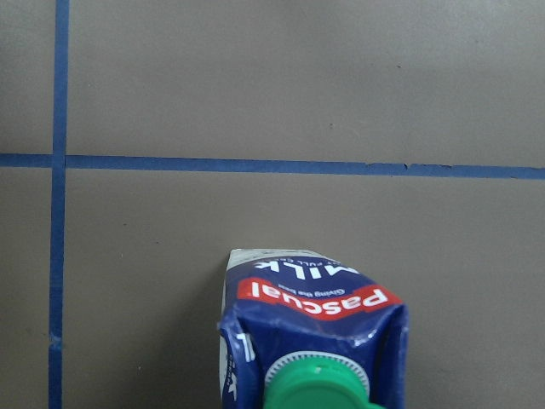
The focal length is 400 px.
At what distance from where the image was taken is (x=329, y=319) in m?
0.133

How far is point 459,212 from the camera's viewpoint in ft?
1.035

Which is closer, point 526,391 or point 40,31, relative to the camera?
point 40,31

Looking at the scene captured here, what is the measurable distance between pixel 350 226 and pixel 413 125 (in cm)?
9.4

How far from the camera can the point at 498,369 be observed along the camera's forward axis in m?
0.317

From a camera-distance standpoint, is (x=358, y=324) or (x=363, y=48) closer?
(x=358, y=324)

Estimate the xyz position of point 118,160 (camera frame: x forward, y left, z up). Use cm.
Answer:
(29.9, 11.6, 3.5)

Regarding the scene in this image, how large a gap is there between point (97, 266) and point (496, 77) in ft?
1.134

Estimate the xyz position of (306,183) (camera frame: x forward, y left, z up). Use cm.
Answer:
(30.8, -2.6, 1.8)

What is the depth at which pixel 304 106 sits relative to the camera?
308 mm

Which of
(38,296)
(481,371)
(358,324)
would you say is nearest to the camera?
(358,324)

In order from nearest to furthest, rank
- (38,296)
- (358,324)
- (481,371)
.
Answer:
(358,324) → (38,296) → (481,371)

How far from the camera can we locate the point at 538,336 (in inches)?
12.57

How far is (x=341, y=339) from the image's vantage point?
0.399 ft

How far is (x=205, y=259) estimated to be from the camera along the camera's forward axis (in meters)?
0.303

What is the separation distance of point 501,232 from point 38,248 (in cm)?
36.0

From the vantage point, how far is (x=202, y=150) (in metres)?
0.303

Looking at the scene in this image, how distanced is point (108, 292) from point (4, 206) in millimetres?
100

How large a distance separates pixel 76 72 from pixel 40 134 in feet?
0.177

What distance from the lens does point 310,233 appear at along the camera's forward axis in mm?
308

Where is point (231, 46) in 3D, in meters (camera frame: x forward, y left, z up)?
(0.305, 0.032, 0.123)

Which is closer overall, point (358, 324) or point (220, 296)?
point (358, 324)
